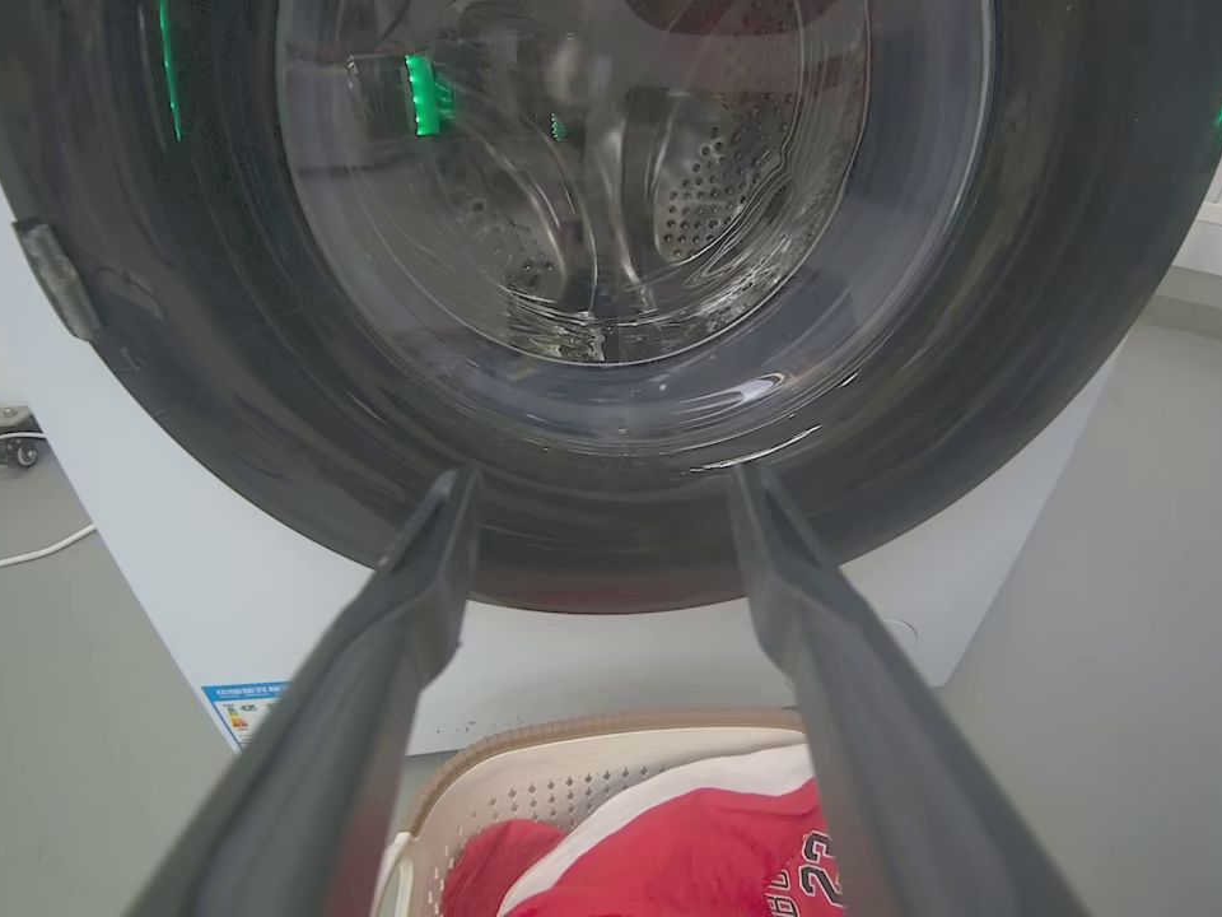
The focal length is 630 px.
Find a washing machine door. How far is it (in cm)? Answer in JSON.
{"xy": [208, 382], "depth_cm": 27.1}
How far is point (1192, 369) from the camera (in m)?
1.147
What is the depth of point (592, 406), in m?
0.359
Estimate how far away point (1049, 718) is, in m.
0.577
